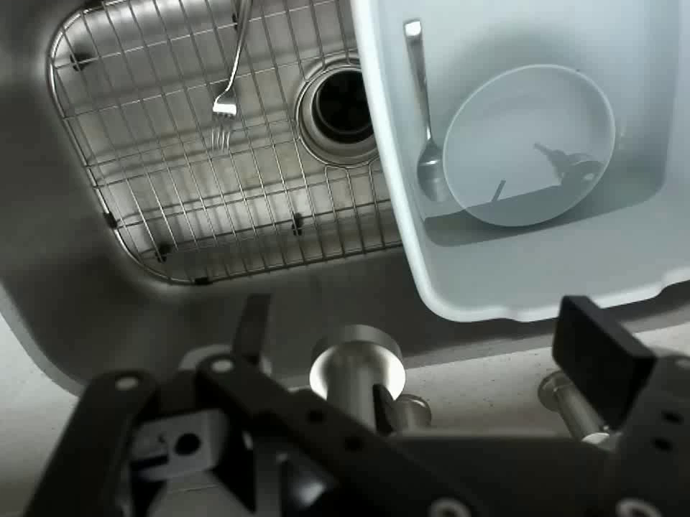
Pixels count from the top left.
Q: Does this frame include the round pale dish?
A: yes
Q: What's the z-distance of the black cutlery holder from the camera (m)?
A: not in this picture
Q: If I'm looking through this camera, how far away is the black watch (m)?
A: black watch not found
